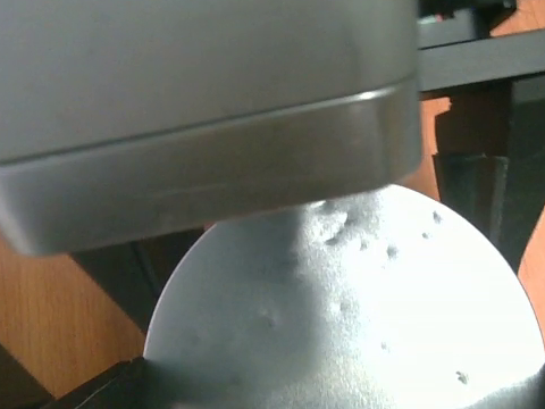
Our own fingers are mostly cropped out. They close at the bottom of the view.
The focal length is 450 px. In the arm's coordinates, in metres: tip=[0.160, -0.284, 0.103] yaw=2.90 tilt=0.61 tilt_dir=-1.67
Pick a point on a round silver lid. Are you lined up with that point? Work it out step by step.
Round silver lid: at (345, 348)
Where the gripper would land if it went straight down: (343, 390)
Gap right in the picture ~ 0.002 m
Gap up in the picture ~ 0.010 m
Picture right, in the arm's axes = (cos(yaw), sin(yaw)) = (cos(2.90), sin(2.90)) = (-0.971, 0.239)
Picture up, in the arm's axes = (-sin(yaw), cos(yaw)) = (-0.239, -0.971)
Move = gap right * picture right + gap up * picture up = 0.002 * (-0.971, 0.239) + 0.010 * (-0.239, -0.971) = (-0.004, -0.009) m
Goal = tip + move = (0.160, -0.284) + (-0.004, -0.009) = (0.156, -0.293) m
Distance to move = sqrt((-0.004)**2 + (-0.009)**2) = 0.010 m
Lined up (within 0.02 m)? 0.010 < 0.02, so yes
